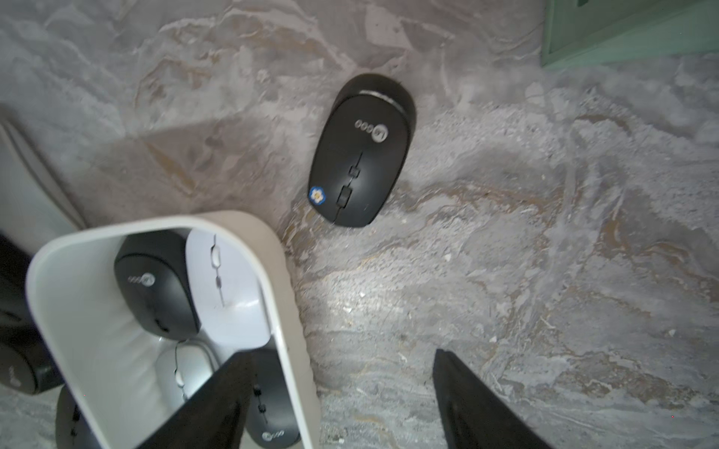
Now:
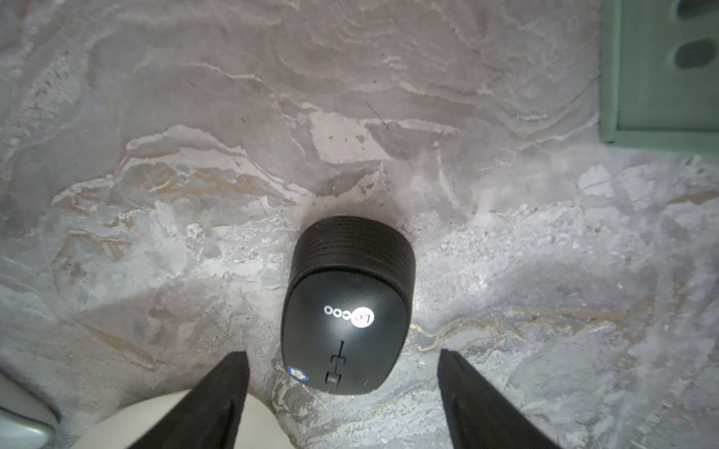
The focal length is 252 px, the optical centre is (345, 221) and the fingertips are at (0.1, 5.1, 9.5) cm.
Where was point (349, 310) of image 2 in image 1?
[373, 124]
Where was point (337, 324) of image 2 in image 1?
[361, 138]
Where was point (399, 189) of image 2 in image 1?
[413, 72]
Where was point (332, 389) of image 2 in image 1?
[338, 215]
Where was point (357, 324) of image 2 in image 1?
[375, 138]
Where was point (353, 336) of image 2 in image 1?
[370, 150]
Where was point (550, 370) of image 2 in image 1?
[491, 241]
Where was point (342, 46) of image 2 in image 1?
out of view
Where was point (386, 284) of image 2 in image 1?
[399, 114]
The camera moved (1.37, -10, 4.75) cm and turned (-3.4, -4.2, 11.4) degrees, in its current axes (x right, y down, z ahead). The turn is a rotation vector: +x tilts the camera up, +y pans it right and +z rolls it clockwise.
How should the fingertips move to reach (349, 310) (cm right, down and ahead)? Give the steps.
Same point in image 1: (373, 124)
Lens distortion: small
Without the rotation = (373, 124) rotated by (3.4, 4.2, -11.4) degrees = (371, 100)
Parallax in y = 100 - 310 = -210 px
Pixels from centre = 100 - 221 = -121 px
Depth = (focal length · move down - pixels from centre · move ahead) / parallax = (252 · (-10) - (-121) · 4.75) / (-210) = (-2520 - (-574.75)) / (-210) = -1945.25 / (-210) = 9.3 cm
Right of the camera ≈ 0.2 cm
Down from the camera ≈ 3.1 cm
From the fingertips = (right, down, depth) - fingertips = (0.2, 3.1, 9.3) - (0.1, 5.1, 9.5) = (0.1, -2.0, -0.2) cm
Between the fingers? no
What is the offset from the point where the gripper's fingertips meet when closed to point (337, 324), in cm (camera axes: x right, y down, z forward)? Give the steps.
Same point in image 1: (361, 138)
Lens distortion: small
Without the rotation = (361, 138) rotated by (3.4, 4.2, -11.4) degrees = (361, 117)
Parallax in y = 117 - 324 = -207 px
Pixels from centre = 117 - 221 = -104 px
Depth = (focal length · move down - pixels from centre · move ahead) / parallax = (252 · (-10) - (-104) · 4.75) / (-207) = (-2520 - (-494)) / (-207) = -2026 / (-207) = 9.8 cm
Right of the camera ≈ -0.3 cm
Down from the camera ≈ 3.7 cm
From the fingertips = (right, down, depth) - fingertips = (-0.3, 3.7, 9.8) - (0.1, 5.1, 9.5) = (-0.4, -1.4, 0.3) cm
Between the fingers? maybe
